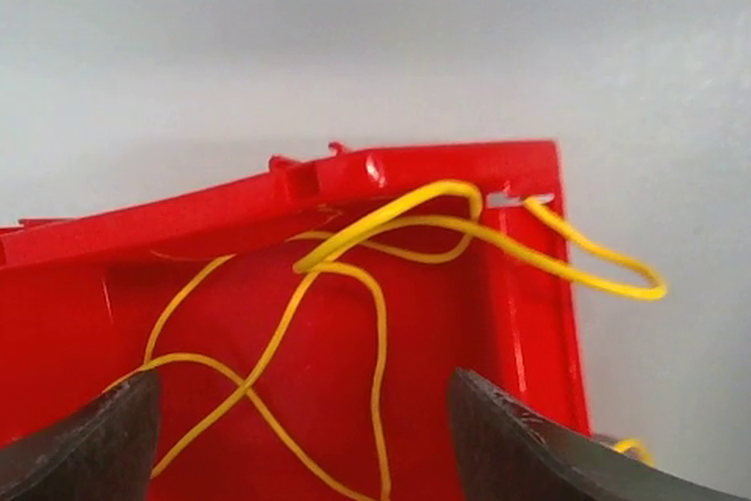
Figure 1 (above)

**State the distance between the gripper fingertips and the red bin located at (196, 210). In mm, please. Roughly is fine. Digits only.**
48

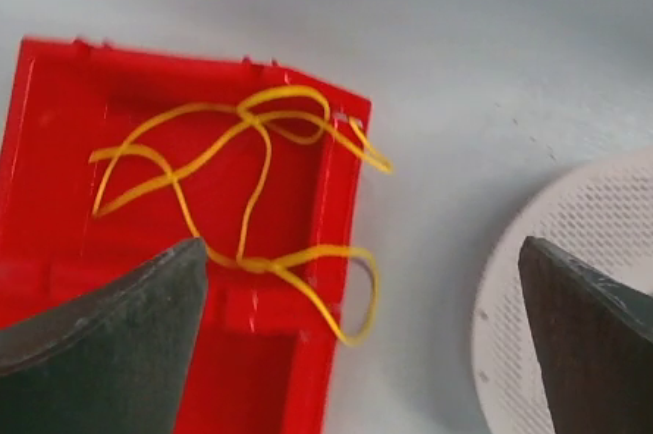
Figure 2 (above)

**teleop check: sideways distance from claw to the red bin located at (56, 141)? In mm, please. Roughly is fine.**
169 left

